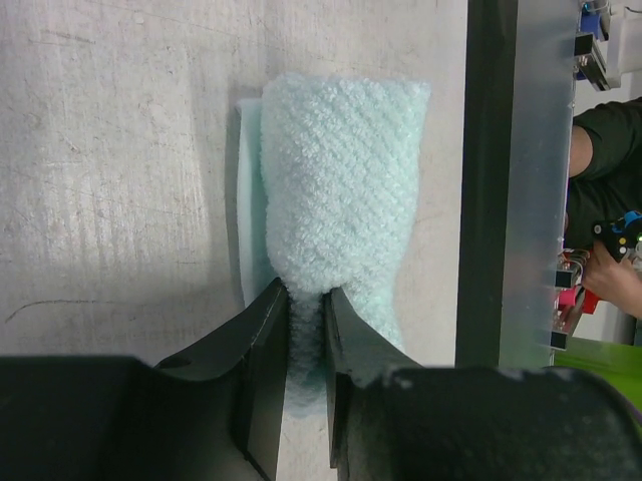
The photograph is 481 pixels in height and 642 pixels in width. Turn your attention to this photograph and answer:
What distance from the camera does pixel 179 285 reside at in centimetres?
12.9

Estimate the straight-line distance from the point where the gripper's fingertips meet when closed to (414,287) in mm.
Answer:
137

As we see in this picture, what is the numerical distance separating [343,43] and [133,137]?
115mm

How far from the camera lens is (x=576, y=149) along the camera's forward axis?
86.5cm

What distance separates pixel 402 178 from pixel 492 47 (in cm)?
29.1

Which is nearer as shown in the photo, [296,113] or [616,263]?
[296,113]

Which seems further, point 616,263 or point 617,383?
point 617,383

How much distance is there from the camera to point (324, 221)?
126 mm

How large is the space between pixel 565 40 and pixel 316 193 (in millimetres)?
682

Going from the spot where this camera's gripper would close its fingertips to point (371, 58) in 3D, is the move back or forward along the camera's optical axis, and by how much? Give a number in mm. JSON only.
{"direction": "forward", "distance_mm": 53}

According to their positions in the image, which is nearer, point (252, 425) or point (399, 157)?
point (252, 425)

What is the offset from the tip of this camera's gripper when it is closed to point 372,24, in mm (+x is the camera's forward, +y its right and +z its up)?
(51, 32, 130)

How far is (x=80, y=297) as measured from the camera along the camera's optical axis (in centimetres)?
10.6

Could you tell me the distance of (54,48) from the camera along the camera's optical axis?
0.317 feet

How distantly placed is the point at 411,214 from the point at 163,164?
0.084 metres

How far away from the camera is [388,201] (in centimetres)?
13.1

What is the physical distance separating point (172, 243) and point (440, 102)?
0.721 feet

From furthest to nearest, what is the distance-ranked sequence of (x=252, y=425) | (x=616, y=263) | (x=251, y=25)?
(x=616, y=263)
(x=251, y=25)
(x=252, y=425)

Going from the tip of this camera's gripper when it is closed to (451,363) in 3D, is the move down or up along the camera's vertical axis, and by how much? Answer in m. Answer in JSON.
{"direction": "down", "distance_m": 0.084}

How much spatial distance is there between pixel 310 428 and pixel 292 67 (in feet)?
0.540

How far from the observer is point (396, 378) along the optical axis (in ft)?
0.106

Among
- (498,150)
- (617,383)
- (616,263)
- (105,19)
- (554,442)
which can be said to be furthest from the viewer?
(617,383)

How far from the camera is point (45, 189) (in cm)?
9.8

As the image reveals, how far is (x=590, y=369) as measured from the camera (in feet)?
3.163

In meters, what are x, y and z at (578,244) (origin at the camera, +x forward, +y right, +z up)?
(0.900, 0.598, 0.002)

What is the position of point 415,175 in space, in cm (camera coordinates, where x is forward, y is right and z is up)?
(13.5, 3.3, 2.4)

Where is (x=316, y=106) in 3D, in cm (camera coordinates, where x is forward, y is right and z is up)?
(11.8, -0.1, 4.2)
